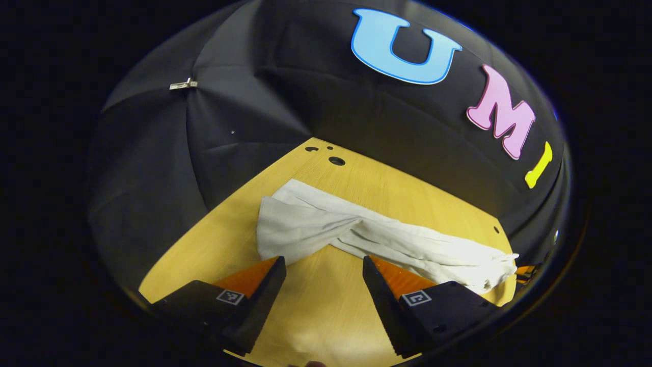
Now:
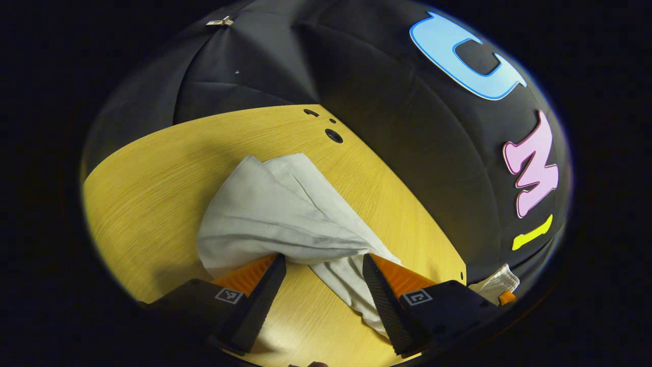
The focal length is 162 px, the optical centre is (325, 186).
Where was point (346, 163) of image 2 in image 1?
[355, 178]
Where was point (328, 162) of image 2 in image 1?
[343, 183]
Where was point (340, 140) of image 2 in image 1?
[343, 162]
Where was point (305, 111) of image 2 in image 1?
[307, 149]
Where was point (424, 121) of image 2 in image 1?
[397, 121]
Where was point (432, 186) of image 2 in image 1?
[429, 167]
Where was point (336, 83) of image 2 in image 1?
[317, 116]
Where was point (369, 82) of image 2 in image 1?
[342, 108]
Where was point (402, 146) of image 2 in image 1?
[390, 146]
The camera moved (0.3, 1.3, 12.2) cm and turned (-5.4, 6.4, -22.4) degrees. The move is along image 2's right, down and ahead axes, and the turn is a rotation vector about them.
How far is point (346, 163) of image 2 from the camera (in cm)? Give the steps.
Match in image 1: (355, 178)
Lens distortion: small
With the camera's turn undone = (355, 178) rotated by (5.4, -6.4, 22.4) degrees = (341, 172)
Parallax in y = 172 − 163 = 9 px, too small to triangulate
Depth ≈ 35.1 cm
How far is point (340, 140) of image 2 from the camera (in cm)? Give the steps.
Match in image 1: (343, 162)
Lens distortion: too large to triangulate
Depth ≈ 40.9 cm
